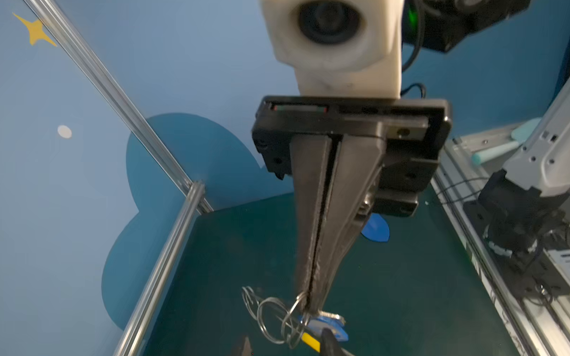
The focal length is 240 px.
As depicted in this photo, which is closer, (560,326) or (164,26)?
(560,326)

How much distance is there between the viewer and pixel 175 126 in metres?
0.673

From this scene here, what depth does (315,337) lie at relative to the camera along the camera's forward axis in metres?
0.119

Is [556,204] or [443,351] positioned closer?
[556,204]

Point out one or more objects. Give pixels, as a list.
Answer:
- blue tag (327,324)

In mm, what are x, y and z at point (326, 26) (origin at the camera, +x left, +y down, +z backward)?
(-14, -46, -84)

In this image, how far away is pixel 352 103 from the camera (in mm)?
136

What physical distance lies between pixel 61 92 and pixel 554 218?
877 mm

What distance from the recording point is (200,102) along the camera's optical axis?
2.072ft

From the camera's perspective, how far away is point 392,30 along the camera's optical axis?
0.268 ft

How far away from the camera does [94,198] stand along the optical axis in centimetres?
51.5

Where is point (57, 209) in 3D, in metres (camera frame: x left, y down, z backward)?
(0.433, 0.056, -0.447)

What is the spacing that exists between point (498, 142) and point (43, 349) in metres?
1.016

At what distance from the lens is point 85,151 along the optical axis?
526 mm

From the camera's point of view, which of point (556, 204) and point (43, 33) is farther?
point (43, 33)

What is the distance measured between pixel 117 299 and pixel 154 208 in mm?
226

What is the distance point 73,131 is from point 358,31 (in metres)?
0.640

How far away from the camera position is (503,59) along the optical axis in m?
0.553
